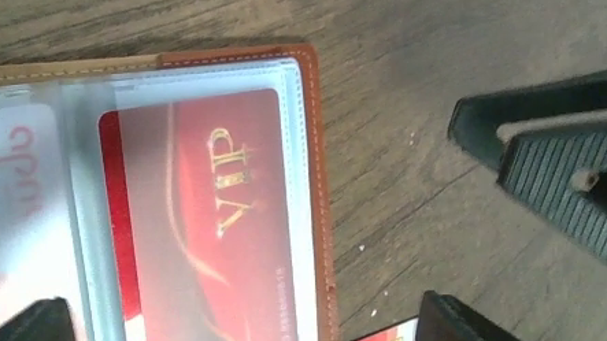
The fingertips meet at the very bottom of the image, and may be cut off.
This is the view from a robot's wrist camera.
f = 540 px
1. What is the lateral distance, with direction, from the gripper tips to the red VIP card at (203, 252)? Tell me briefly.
Roughly 1.1cm left.
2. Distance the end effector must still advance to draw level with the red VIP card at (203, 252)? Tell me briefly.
About 4.3cm along the axis.
